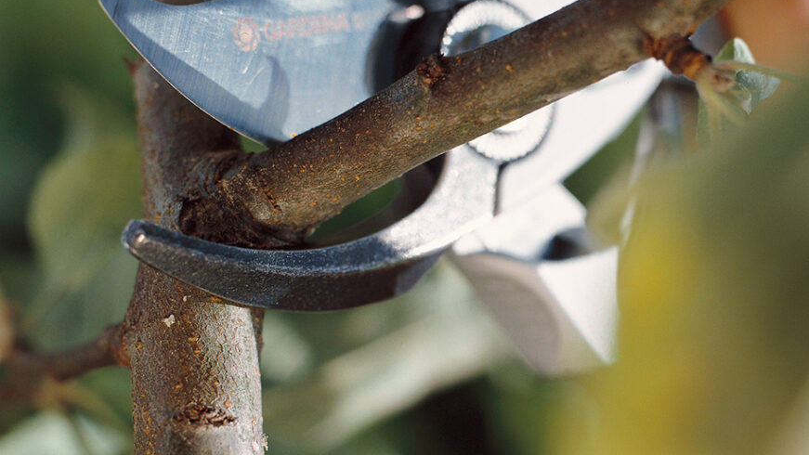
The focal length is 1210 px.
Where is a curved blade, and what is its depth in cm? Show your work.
Location: (265, 50)
Edges: (122, 32), (370, 50)
Span in the image = sqrt((370 - 122)^2 + (50 - 32)^2) = 249 px
Physical span: about 4.3 cm
Depth = focal length * physical span / span in the image = 1210 * 4.3 / 249 = 20.9 cm
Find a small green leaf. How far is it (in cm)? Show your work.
Location: (748, 75)
Edges: (727, 42), (765, 97)
Span in the image = sqrt((765 - 727)^2 + (97 - 42)^2) = 67 px
Physical span: about 1.1 cm
Depth = focal length * physical span / span in the image = 1210 * 1.1 / 67 = 19.9 cm
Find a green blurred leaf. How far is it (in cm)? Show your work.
Location: (84, 225)
Edges: (71, 341), (96, 103)
Span in the image = sqrt((96 - 71)^2 + (341 - 103)^2) = 239 px
Physical span: about 6.2 cm
Depth = focal length * physical span / span in the image = 1210 * 6.2 / 239 = 31.4 cm
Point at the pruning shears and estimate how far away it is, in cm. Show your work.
Location: (437, 199)
Edges: (99, 1), (617, 255)
Span in the image = sqrt((617 - 99)^2 + (255 - 1)^2) = 577 px
Physical span: about 10.6 cm
Depth = focal length * physical span / span in the image = 1210 * 10.6 / 577 = 22.2 cm
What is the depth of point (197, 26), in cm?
20.1
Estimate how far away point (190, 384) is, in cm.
19.7
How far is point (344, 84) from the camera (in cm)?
21.8
